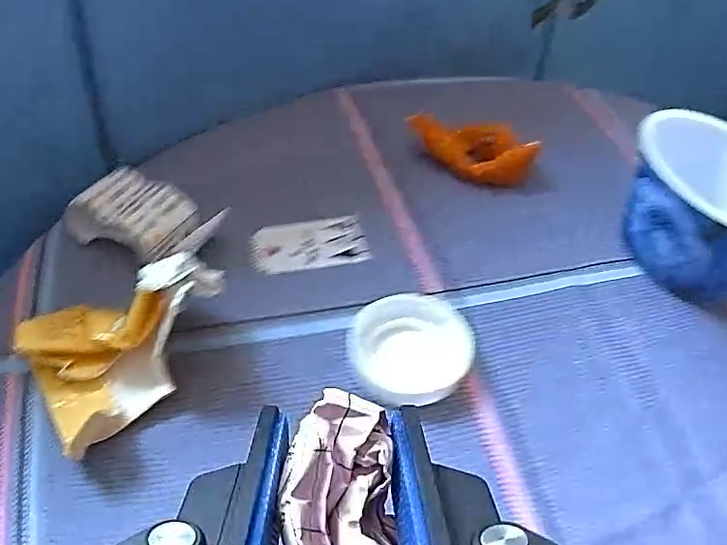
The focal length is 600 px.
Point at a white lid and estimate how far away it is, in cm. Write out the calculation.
Pixel: (411, 344)
Edge pixels: (348, 349), (475, 349)
Span in the image = 475 - 348 = 127 px
Physical span ~ 4.3 cm
Distance from the camera = focal length * physical span / span in the image = 600 * 4.3 / 127 = 20.3 cm
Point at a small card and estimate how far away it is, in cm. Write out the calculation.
Pixel: (310, 244)
Edge pixels: (251, 253), (364, 238)
Span in the image = sqrt((364 - 251)**2 + (253 - 238)**2) = 114 px
Physical span ~ 4.6 cm
Distance from the camera = focal length * physical span / span in the image = 600 * 4.6 / 114 = 24.2 cm
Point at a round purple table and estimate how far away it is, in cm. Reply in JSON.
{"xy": [681, 440], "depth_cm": 18.6}
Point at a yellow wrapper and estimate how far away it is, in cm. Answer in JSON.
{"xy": [95, 363], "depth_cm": 18.7}
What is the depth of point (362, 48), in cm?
32.5
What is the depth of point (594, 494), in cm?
17.3
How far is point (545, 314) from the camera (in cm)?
22.2
